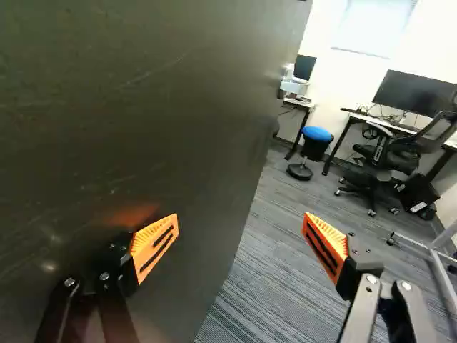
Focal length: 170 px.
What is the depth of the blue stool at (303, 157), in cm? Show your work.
Real size: about 61.5 cm
Endpoints: (293, 177), (321, 128)
Apparent size = sqrt((321 - 293)^2 + (177 - 128)^2) = 56 px
Distance from the camera = focal length * real size / apparent size = 170 * 61.5 / 56 = 186.7 cm
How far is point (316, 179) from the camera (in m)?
2.148
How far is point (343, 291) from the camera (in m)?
0.114
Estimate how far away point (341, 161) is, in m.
2.615
